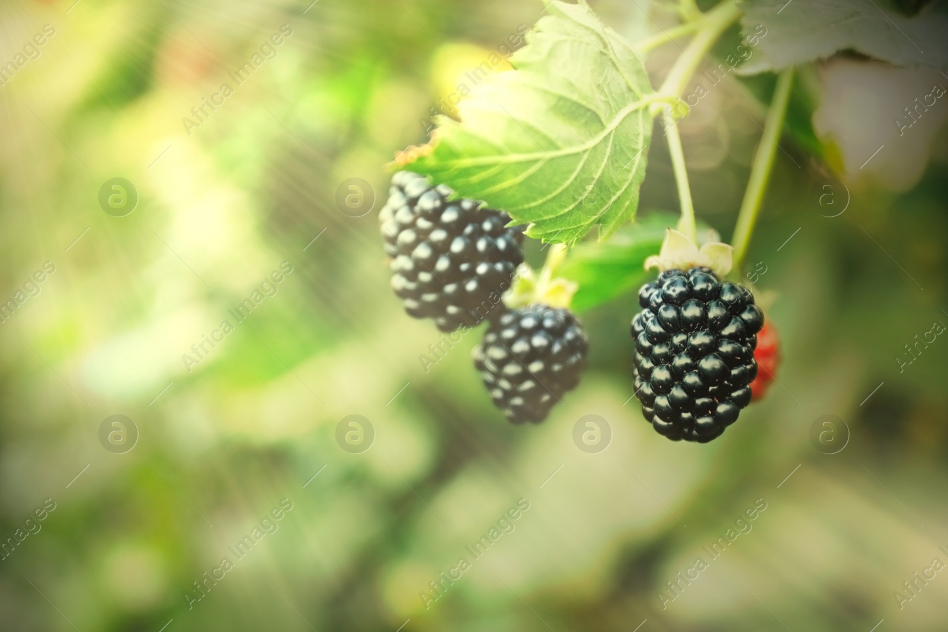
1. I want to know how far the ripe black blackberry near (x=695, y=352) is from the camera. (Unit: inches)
3.5
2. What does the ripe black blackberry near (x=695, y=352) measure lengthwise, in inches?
0.9
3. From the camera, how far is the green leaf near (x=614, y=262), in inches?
4.4
